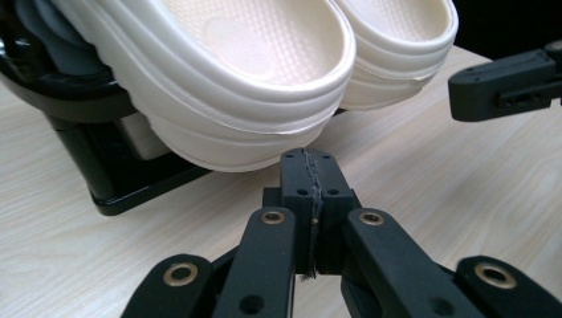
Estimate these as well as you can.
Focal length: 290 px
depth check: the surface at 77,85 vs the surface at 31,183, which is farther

the surface at 31,183

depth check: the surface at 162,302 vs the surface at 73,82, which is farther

the surface at 73,82

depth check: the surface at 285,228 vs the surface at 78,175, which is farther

the surface at 78,175

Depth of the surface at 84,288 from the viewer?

17.4 centimetres

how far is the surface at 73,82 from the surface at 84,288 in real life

12.3 centimetres

